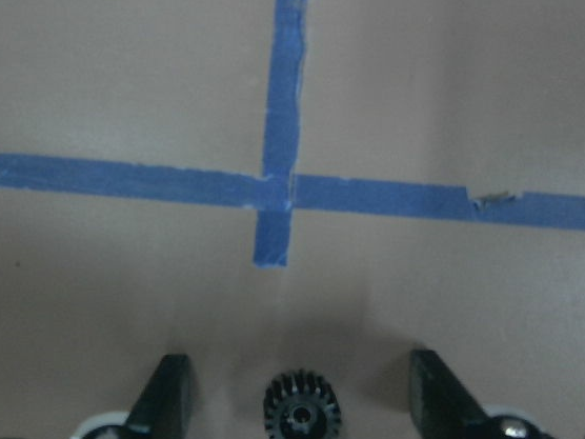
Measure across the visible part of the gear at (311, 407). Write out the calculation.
Real size ≈ 2.1 cm
Opposite edges: (264, 407), (339, 407)
Size in the image = 339 - 264 = 75 px
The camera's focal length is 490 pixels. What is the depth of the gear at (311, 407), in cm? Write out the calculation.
Depth = focal length * real size / size in the image = 490 * 2.1 / 75 = 13.7 cm
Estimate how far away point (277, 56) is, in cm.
13.6
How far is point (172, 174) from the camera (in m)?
0.139
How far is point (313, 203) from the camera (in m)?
0.140
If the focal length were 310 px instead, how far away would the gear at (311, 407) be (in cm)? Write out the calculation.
Depth = focal length * real size / size in the image = 310 * 2.1 / 75 = 8.7 cm
